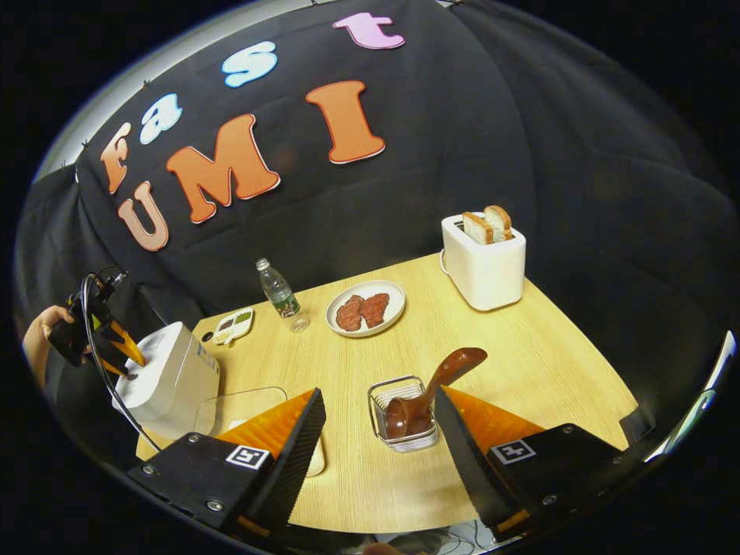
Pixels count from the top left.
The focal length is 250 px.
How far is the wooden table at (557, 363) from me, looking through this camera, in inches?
11.3

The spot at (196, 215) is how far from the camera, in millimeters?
653

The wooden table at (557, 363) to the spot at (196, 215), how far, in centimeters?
103.4

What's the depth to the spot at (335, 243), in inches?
29.5

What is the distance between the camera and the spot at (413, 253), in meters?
0.776

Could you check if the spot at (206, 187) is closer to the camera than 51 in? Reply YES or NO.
YES

